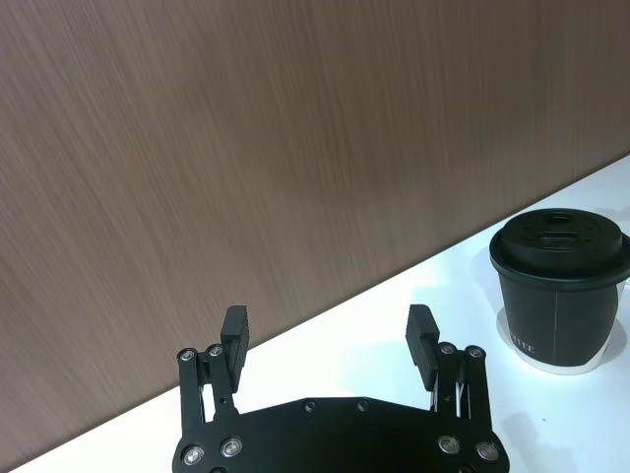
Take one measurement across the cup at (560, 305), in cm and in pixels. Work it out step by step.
True span ≈ 12.1 cm
Edge pixels: (560, 209), (560, 372)
Span in the image = 372 - 209 = 163 px
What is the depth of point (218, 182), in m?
0.351
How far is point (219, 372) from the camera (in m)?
0.150
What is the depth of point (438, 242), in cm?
49.0
